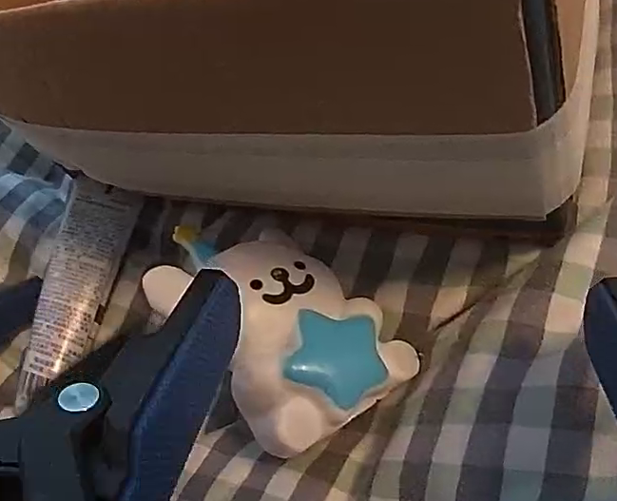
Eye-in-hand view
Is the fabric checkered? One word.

Yes

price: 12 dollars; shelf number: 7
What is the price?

12 dollars

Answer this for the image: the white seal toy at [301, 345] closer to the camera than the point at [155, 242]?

yes

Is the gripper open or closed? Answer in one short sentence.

The gripper is open.

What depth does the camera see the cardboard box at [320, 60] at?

The depth is 0.105 m.

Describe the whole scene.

A white toy animal with a smiling face and a blue star on its front lies on checkered fabric. A brown box with a pale band of tape is behind it, and a tube with printed text is on the left. Dark blue gripper jaws reach in from both sides.

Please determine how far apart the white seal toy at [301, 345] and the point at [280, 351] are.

The distance is about 0.006 m.

